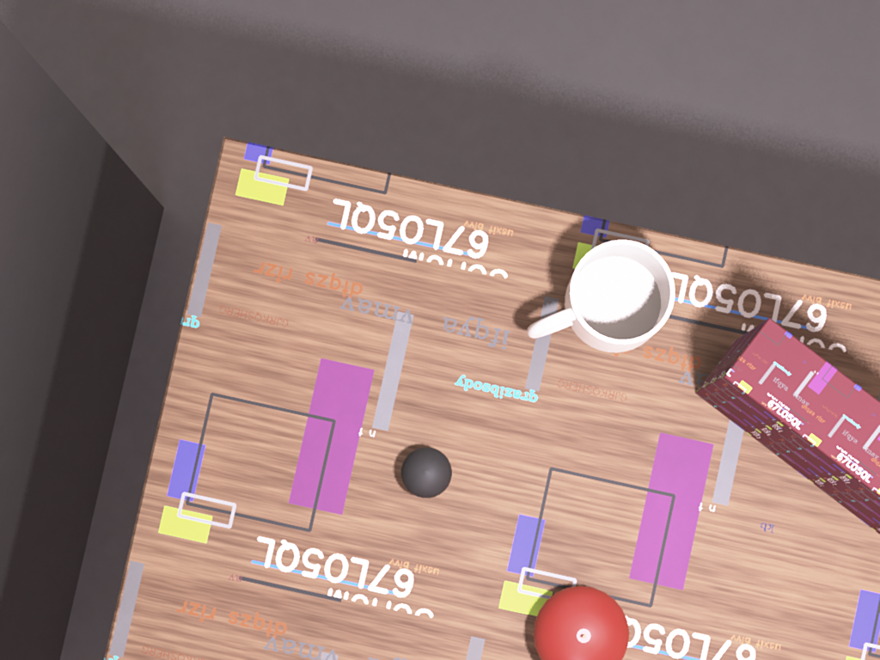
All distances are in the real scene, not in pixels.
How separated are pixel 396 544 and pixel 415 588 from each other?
37mm

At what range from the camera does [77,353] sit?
2.333m

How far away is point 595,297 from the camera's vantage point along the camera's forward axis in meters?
1.946

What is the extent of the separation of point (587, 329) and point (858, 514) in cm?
26.2

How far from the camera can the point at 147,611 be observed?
193.1 cm

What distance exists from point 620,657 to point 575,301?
0.925 feet

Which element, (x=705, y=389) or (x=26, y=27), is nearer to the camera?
(x=705, y=389)

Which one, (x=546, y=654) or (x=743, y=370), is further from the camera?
(x=546, y=654)

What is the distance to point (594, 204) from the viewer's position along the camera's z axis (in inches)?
105.92

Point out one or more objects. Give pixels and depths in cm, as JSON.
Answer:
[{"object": "ball", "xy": [426, 473], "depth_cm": 189.9}]

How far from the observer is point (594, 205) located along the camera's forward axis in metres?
2.690

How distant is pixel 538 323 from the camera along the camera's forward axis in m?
1.877

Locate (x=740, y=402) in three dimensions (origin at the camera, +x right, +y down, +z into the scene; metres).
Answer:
(0.219, 0.053, 1.803)

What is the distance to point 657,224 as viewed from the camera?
2688 millimetres

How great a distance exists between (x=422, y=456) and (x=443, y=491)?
3.3 centimetres

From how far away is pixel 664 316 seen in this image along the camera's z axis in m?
1.859

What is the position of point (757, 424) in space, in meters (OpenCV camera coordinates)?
(0.237, 0.070, 1.846)

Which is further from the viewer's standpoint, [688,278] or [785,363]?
[688,278]
